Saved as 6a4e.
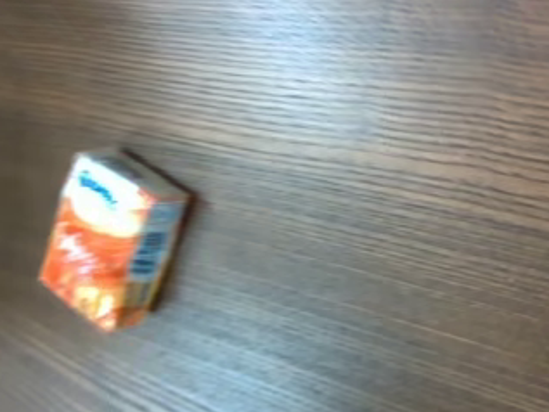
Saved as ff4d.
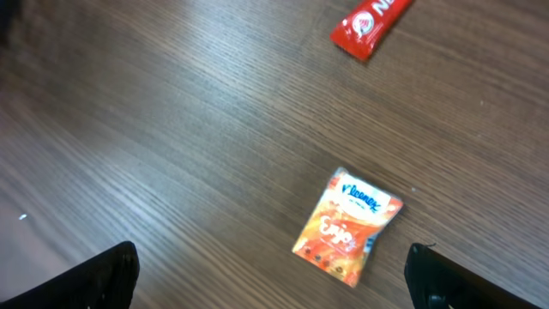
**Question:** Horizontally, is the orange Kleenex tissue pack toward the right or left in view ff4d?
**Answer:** Right

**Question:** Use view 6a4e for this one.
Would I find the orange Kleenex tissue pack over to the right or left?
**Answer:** Left

